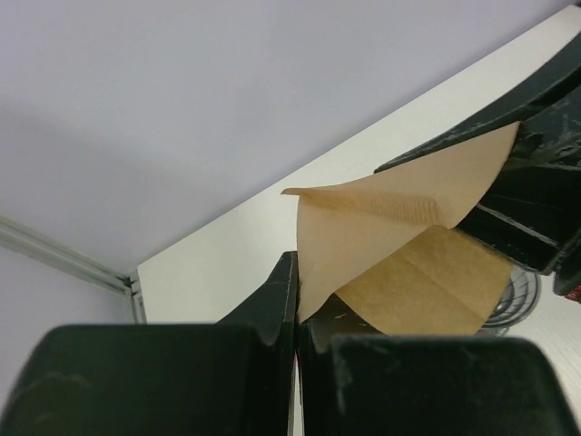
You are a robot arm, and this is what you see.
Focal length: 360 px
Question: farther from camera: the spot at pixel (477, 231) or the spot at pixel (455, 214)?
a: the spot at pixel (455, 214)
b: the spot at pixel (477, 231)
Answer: b

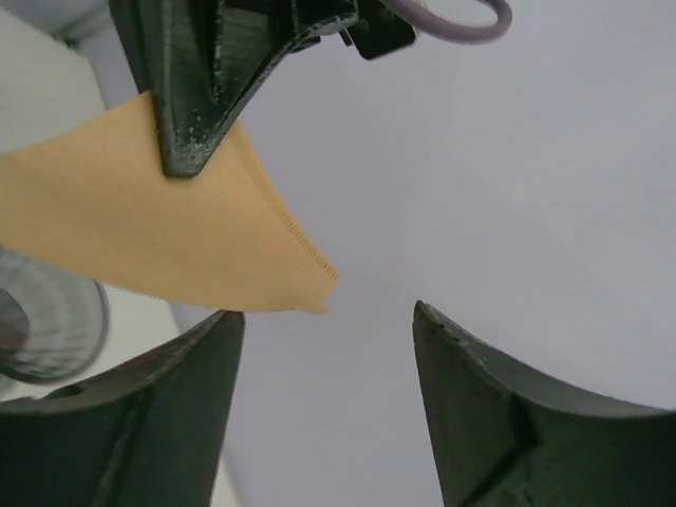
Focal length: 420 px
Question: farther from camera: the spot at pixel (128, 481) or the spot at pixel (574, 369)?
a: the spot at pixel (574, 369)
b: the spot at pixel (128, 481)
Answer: a

